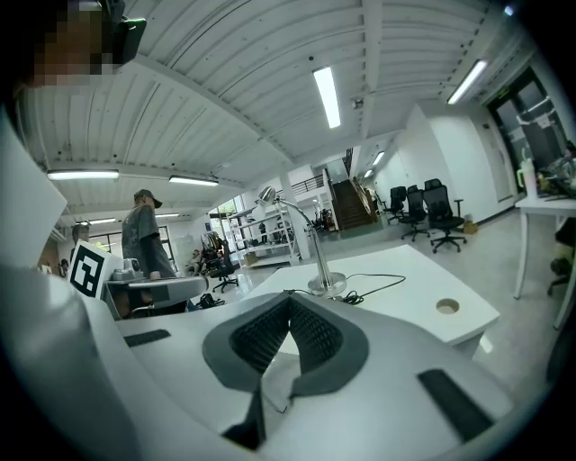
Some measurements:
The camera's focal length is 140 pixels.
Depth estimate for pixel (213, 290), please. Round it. Approximately 9 feet.
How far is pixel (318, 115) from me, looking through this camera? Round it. Approximately 7 feet.
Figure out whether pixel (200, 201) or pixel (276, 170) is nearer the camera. Pixel (276, 170).
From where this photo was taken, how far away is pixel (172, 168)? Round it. Approximately 7 feet.
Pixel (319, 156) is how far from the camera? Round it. Approximately 11 feet.
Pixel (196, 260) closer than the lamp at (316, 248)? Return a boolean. False
